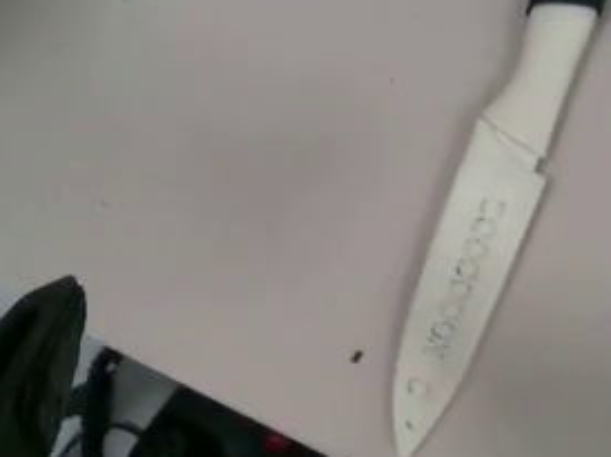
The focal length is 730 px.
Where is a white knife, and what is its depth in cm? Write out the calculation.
Pixel: (500, 181)
Endpoints: (459, 166), (538, 196)
Apparent size = √((538 - 459)² + (196 - 166)²) = 85 px
Real size ≈ 2.8 cm
Depth = focal length × real size / apparent size = 730 × 2.8 / 85 = 24.0 cm
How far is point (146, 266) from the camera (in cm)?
28.1
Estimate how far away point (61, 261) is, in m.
0.290
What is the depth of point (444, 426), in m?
0.258
